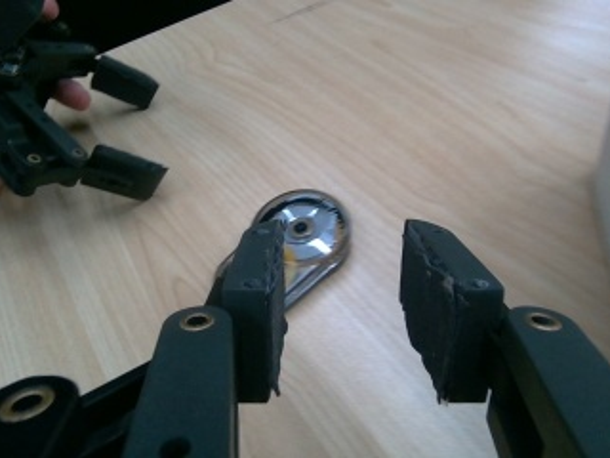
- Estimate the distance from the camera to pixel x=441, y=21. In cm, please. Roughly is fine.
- 34 centimeters.
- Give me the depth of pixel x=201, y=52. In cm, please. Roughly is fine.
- 35 centimeters.
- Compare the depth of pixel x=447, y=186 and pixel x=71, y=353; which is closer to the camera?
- Pixel x=71, y=353.
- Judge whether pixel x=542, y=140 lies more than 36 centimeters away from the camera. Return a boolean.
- False
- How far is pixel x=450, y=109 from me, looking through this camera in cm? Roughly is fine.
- 26 centimeters.
